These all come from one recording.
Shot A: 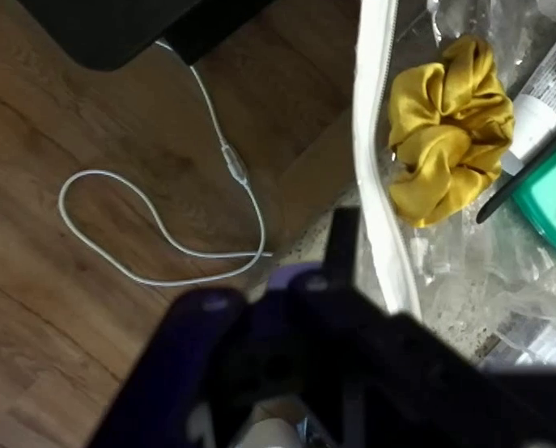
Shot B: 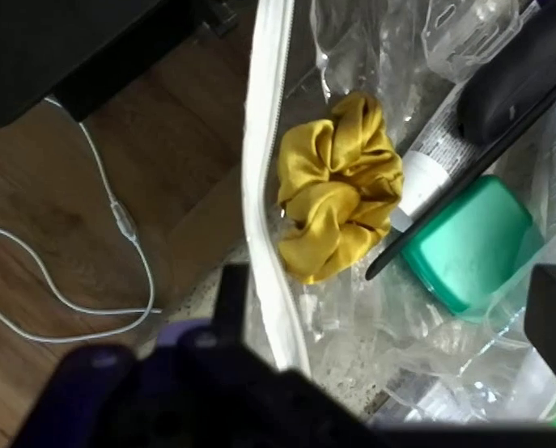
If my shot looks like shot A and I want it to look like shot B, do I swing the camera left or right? right
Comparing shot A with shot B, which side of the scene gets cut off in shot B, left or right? left
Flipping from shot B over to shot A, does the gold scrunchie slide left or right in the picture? right
